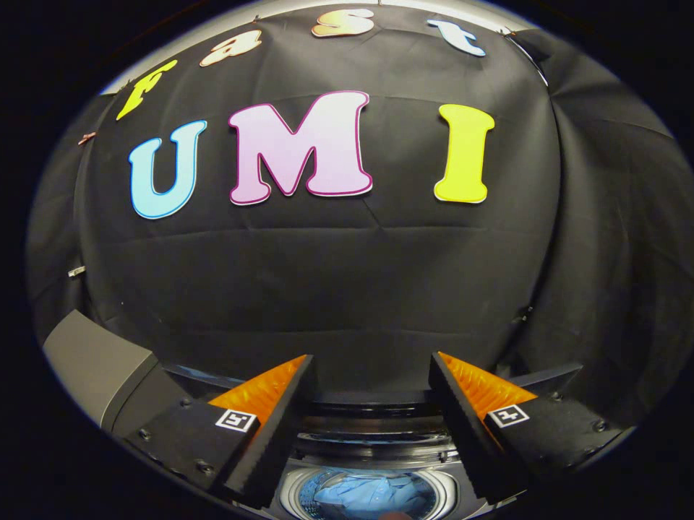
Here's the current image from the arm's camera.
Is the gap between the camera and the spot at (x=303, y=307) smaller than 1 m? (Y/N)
Y
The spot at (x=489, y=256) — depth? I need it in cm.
It's 58 cm away.
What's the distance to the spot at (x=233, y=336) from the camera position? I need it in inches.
It's roughly 27 in from the lens.
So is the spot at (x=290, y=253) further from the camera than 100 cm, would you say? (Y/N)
N
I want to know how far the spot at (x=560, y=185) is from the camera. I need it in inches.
Depth: 19 in.
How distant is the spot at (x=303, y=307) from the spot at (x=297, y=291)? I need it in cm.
They're about 6 cm apart.
